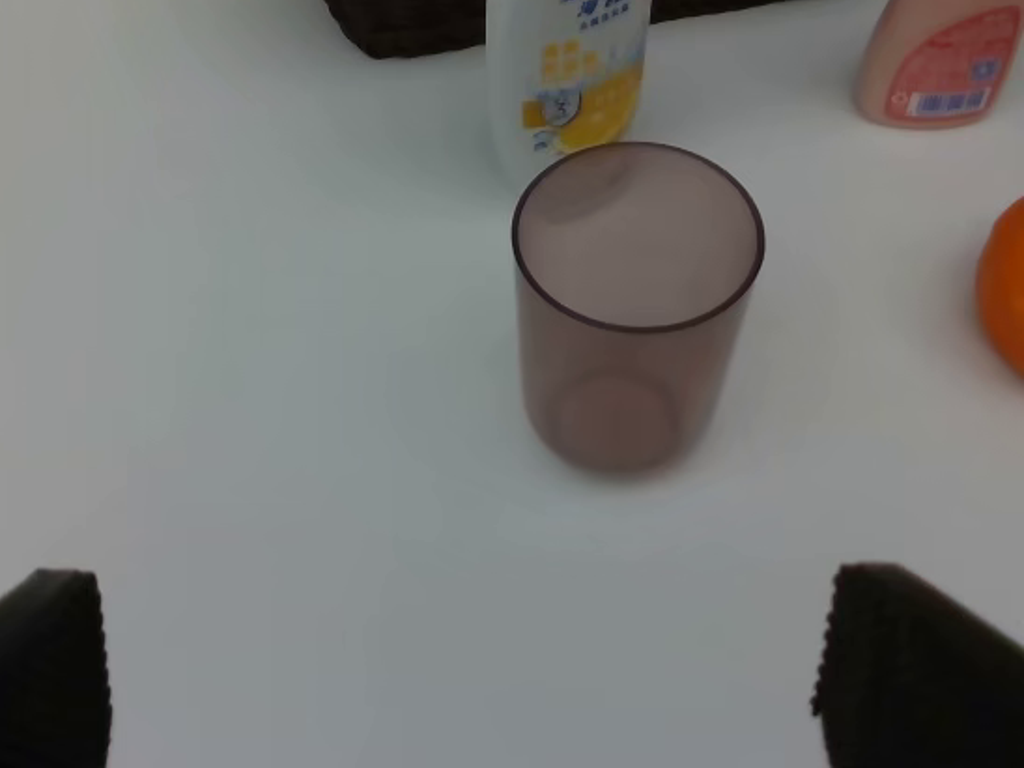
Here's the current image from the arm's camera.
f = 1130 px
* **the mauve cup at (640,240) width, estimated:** 0.067 meters
